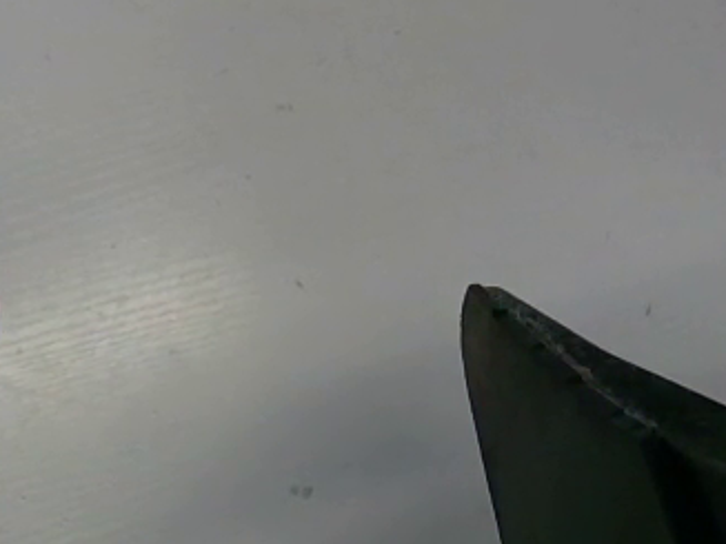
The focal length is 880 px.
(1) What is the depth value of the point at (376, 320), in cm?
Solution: I'd estimate 37.0 cm.
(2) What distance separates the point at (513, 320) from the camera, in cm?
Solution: It's 12.7 cm away.
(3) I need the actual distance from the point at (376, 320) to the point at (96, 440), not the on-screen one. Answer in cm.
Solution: 12.4 cm
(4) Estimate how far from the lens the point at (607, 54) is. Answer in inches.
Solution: I'd estimate 15.7 in.
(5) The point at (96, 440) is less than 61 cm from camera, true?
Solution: yes
